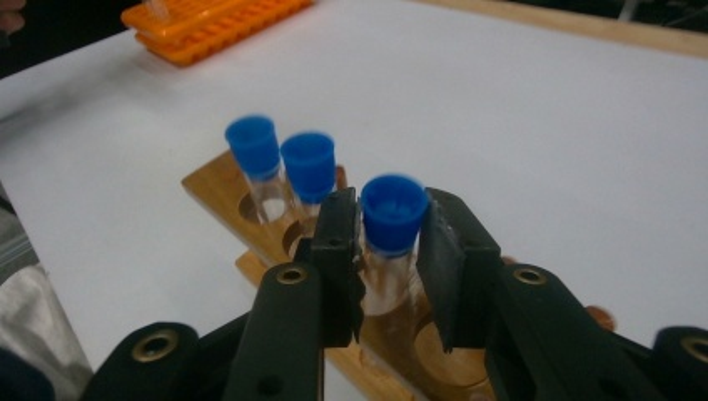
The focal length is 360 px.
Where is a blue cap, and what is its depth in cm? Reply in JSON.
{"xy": [308, 147], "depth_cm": 9.3}
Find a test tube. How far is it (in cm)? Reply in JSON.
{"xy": [251, 137], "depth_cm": 11.6}
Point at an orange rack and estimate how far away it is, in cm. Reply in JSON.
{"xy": [187, 32], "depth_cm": 41.8}
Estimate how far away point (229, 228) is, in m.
0.149
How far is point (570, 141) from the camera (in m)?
0.277
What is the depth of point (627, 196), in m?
0.237
